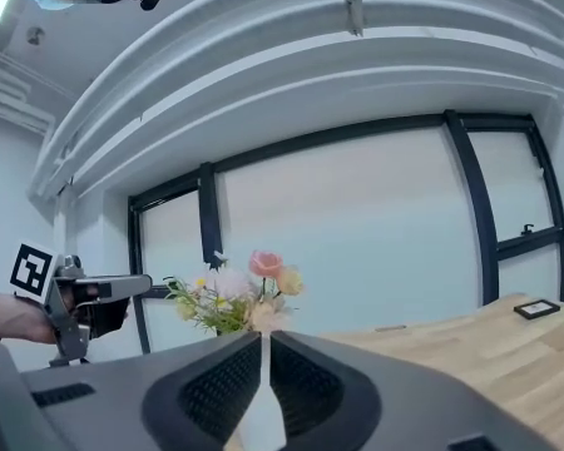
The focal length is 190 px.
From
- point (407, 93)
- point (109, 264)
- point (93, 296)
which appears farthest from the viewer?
point (109, 264)

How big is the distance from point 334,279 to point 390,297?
0.35 metres

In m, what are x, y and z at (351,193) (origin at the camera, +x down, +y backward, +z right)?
(-0.192, -1.101, 0.414)

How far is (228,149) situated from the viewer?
119.1cm

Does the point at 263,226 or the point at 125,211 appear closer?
the point at 263,226

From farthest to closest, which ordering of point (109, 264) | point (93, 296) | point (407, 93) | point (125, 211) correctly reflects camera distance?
1. point (125, 211)
2. point (109, 264)
3. point (407, 93)
4. point (93, 296)

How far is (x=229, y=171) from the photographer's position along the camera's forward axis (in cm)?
132.3

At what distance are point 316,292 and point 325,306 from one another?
98mm

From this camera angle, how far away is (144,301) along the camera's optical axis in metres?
1.36

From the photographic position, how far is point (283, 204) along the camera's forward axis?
46.97 inches

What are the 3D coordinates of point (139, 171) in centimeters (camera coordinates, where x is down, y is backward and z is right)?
(-42.6, -116.0, -104.3)

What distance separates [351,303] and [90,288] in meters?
1.14

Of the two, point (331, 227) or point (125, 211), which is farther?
point (125, 211)

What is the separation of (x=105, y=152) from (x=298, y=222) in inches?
62.05

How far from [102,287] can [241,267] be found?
1062 mm

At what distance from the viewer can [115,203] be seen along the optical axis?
1.34 meters

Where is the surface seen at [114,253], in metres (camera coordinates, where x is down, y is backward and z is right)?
(0.222, -1.255, -1.432)

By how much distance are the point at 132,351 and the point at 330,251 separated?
182.9 cm

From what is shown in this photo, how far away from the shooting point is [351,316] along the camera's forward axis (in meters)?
1.01

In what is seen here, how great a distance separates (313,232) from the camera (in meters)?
1.13

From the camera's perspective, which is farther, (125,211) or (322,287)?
(125,211)

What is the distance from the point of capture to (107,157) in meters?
1.12

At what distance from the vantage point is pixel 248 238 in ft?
4.01
